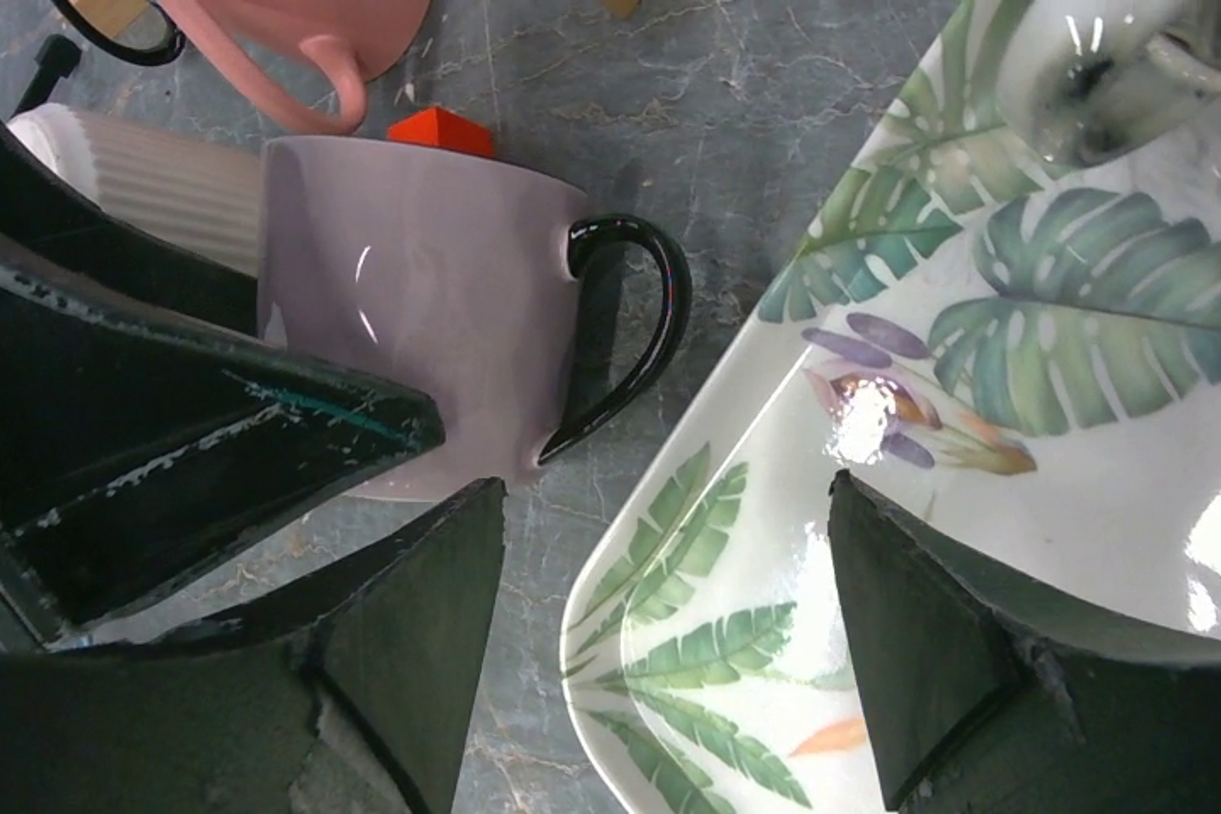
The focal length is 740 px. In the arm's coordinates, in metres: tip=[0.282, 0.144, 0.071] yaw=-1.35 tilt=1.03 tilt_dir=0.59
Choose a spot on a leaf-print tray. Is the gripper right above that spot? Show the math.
Leaf-print tray: pixel (1074, 348)
Where the gripper would land: (777, 477)
Error right in the image ≈ 0.071 m
Error up in the image ≈ 0.030 m
Image right, in the arm's axes = (cos(yaw), sin(yaw)) = (cos(-1.35), sin(-1.35)) = (0.219, -0.976)
Image up, in the arm's axes = (-sin(yaw), cos(yaw)) = (0.976, 0.219)
Move = error right × image right + error up × image up = 0.071 × (0.219, -0.976) + 0.030 × (0.976, 0.219) = (0.045, -0.063) m
New position = tip + move = (0.282, 0.144) + (0.045, -0.063) = (0.327, 0.081) m
Length of the move = √(0.045² + (-0.063)²) = 0.077 m
Lined up (within 0.02 m)? 0.077 ≥ 0.02, so no
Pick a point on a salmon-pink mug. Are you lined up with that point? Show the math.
Salmon-pink mug: pixel (350, 34)
Where the gripper would land: (777, 477)
Error right in the image ≈ -0.160 m
Error up in the image ≈ 0.161 m
Image right, in the arm's axes = (cos(yaw), sin(yaw)) = (cos(-1.35), sin(-1.35)) = (0.219, -0.976)
Image up, in the arm's axes = (-sin(yaw), cos(yaw)) = (0.976, 0.219)
Move = error right × image right + error up × image up = -0.160 × (0.219, -0.976) + 0.161 × (0.976, 0.219) = (0.122, 0.191) m
New position = tip + move = (0.282, 0.144) + (0.122, 0.191) = (0.404, 0.335) m
Length of the move = √(0.122² + 0.191²) = 0.227 m
Lined up (within 0.02 m)? 0.227 ≥ 0.02, so no
